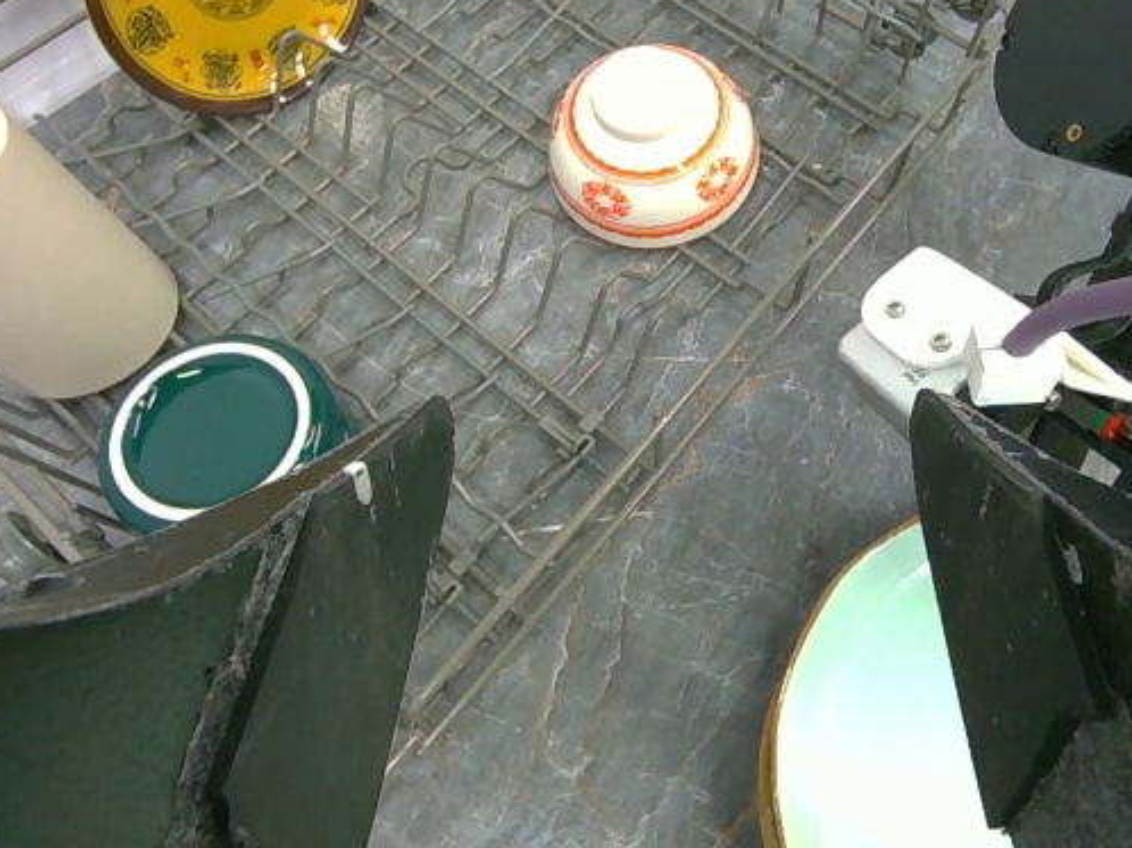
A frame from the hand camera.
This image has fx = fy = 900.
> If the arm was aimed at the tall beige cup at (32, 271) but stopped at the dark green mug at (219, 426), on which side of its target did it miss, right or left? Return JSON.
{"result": "right"}
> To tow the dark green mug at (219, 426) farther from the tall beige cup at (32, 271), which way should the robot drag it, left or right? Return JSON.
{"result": "right"}
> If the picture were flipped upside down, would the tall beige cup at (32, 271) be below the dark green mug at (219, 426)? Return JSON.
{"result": "yes"}
